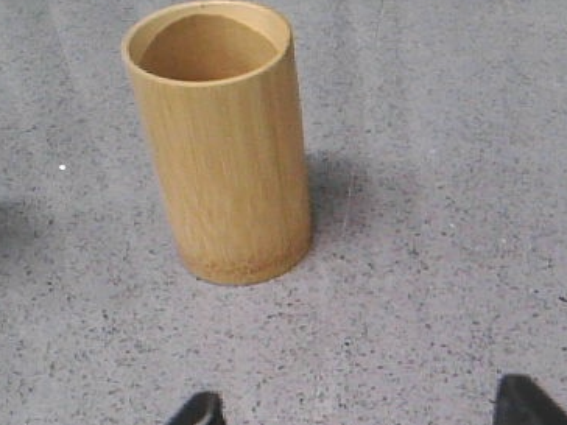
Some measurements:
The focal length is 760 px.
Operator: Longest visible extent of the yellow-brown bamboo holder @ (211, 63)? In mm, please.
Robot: 146
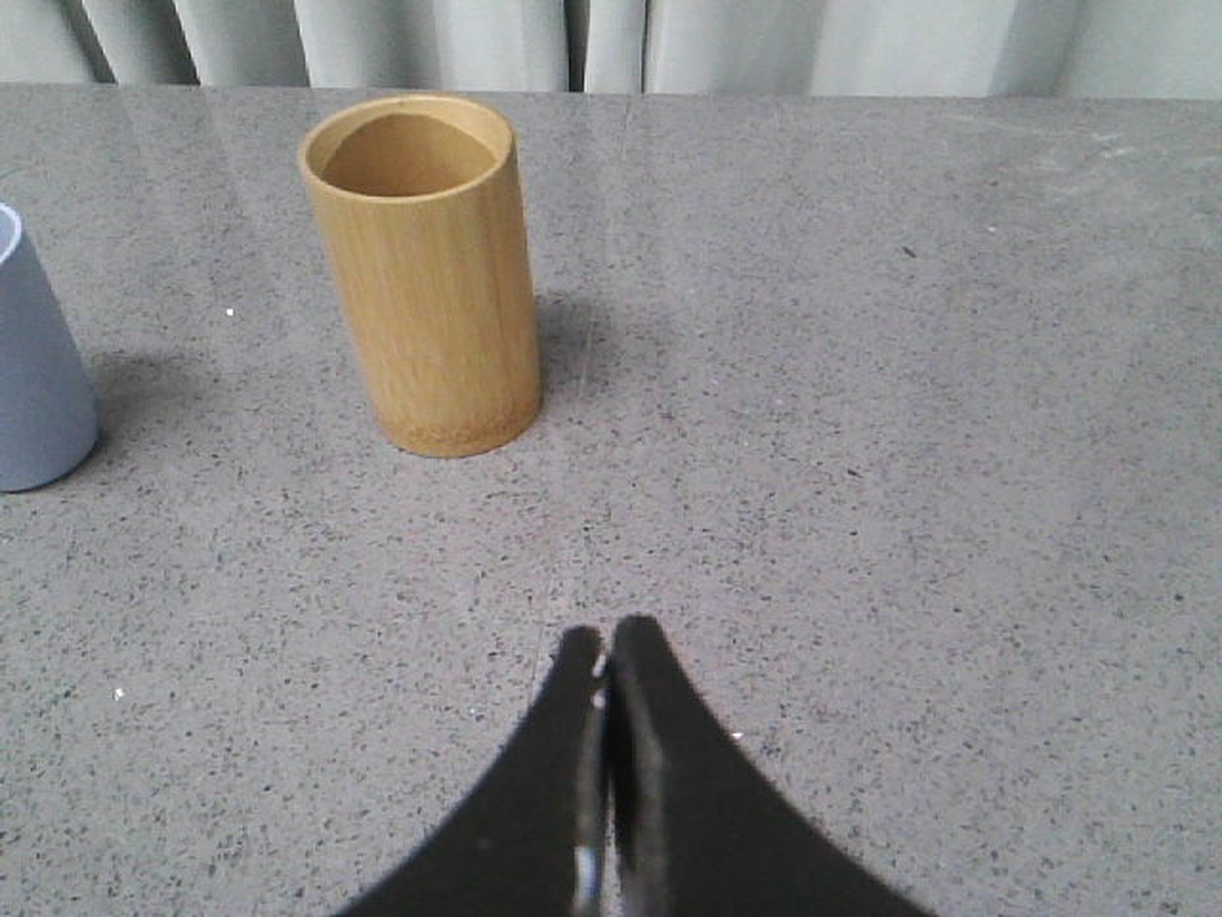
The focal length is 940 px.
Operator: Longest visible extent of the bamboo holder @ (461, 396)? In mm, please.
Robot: 148
